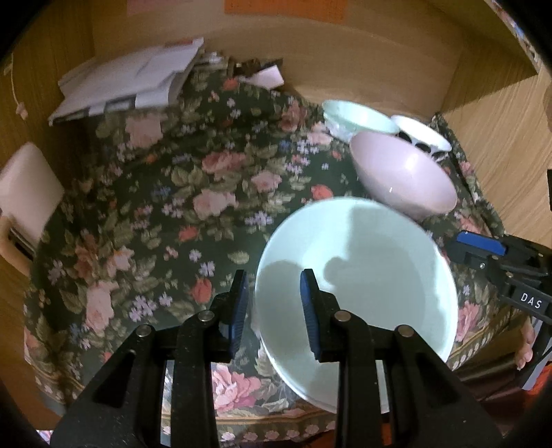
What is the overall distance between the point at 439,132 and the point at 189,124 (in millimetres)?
564

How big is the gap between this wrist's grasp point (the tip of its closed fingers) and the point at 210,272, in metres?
0.08

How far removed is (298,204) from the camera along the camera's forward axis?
23.7cm

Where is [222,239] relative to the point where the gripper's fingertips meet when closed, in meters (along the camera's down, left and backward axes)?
(-0.018, 0.052, -0.070)

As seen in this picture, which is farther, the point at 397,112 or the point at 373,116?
the point at 397,112

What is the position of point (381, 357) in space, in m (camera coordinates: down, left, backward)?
(0.053, -0.041, -0.063)

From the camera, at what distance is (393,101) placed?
370mm

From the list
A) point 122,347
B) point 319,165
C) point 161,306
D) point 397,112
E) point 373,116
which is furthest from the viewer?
point 397,112

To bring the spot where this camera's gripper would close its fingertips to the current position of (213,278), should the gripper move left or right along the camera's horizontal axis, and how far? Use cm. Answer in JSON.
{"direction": "left", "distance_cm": 5.4}

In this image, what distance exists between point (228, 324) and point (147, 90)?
0.726ft

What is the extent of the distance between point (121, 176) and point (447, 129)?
2.182 ft

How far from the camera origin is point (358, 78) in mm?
331

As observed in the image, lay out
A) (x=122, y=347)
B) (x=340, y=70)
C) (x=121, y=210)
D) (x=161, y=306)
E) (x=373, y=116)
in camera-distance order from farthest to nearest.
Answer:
(x=373, y=116), (x=340, y=70), (x=121, y=210), (x=161, y=306), (x=122, y=347)

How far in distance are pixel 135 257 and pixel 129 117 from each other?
0.18 metres

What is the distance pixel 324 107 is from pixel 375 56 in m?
0.17

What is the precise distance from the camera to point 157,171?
24.8cm

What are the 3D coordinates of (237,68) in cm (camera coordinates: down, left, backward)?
(-25.7, 6.3, -28.2)

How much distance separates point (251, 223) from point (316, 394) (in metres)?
0.17

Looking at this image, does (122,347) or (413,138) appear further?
(413,138)

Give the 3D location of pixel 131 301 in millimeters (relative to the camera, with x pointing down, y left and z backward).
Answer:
(72, 131, -150)

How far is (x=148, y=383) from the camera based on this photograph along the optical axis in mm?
42

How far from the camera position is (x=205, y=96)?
0.23 m

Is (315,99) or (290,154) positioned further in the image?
(315,99)

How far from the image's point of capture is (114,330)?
5.15 inches

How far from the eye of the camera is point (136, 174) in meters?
0.24

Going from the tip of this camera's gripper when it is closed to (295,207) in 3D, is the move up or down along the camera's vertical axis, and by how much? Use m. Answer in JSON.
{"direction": "up", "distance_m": 0.050}

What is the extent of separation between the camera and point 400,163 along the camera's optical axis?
0.890ft
